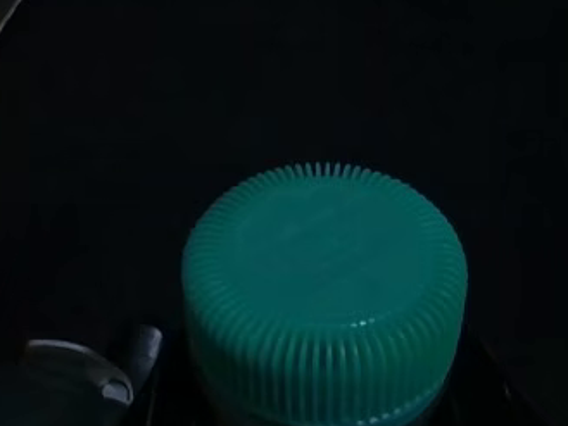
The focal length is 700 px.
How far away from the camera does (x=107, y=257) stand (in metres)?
0.579

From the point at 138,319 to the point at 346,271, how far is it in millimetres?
527

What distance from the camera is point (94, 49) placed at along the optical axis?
0.600 m

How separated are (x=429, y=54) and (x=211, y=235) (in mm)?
575

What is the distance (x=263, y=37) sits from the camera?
60.7 centimetres

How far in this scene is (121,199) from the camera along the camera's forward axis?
58.5cm

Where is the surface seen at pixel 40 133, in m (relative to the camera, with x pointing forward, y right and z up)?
(0.591, -0.211, 0.068)

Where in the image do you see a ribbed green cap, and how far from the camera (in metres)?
(323, 299), 0.066 metres

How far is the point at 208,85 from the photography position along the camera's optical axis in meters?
0.599

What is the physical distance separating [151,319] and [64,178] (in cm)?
14.2

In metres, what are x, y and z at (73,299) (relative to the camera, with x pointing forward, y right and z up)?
(0.575, -0.176, -0.072)

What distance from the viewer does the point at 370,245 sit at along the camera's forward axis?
0.071 meters

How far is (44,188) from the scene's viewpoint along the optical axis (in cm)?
58.6

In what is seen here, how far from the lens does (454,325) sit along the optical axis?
7.6cm
